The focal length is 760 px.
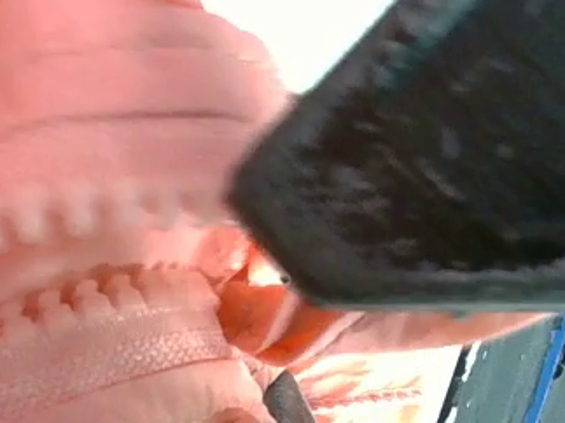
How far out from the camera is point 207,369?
7.8cm

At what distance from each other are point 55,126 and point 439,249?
0.042 metres

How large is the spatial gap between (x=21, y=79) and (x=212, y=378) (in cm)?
3.6

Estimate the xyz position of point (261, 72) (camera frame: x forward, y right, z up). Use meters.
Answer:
(0.085, -0.002, 0.015)

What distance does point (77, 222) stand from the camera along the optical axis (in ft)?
0.229

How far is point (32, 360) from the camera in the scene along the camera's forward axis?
0.070 m

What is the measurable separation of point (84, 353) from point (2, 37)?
0.115 feet

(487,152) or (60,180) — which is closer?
(487,152)

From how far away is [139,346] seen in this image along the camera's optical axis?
7.4cm

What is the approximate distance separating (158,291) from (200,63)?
2.4 centimetres

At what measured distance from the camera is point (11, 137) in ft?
0.240

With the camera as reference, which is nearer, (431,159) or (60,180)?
(431,159)

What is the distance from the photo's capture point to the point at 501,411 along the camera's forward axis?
252 mm

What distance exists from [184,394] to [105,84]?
3.2cm

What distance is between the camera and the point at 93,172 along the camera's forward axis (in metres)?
0.070

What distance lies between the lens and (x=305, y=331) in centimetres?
9.0

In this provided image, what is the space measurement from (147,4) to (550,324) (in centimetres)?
22.5

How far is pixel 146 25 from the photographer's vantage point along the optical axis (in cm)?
8.2

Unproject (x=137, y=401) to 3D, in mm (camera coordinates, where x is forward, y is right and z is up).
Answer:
(72, -14, -19)

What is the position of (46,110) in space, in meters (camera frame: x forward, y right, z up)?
(0.075, -0.023, 0.010)
